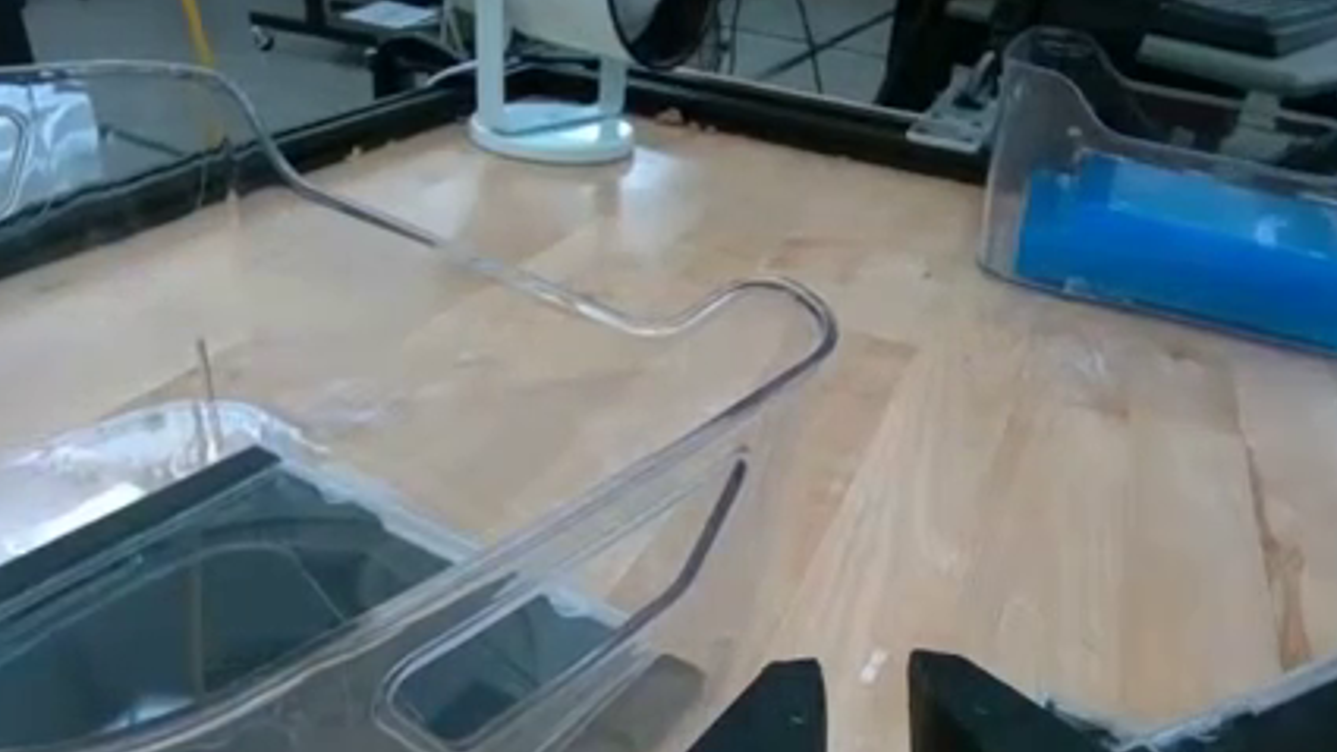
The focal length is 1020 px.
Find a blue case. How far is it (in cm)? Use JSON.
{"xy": [1171, 240], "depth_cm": 52.2}
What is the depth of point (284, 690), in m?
0.25
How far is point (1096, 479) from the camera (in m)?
0.39
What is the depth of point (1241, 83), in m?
0.89
